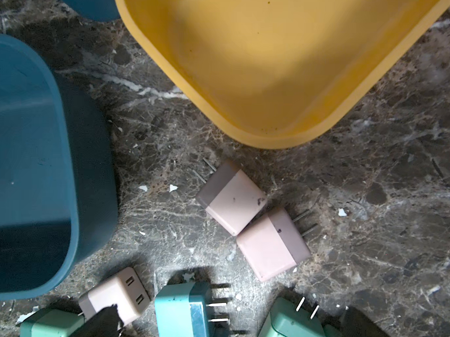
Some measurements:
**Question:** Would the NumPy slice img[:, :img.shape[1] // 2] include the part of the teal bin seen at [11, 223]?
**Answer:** yes

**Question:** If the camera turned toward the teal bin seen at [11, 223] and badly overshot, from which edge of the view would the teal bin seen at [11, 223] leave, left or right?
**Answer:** right

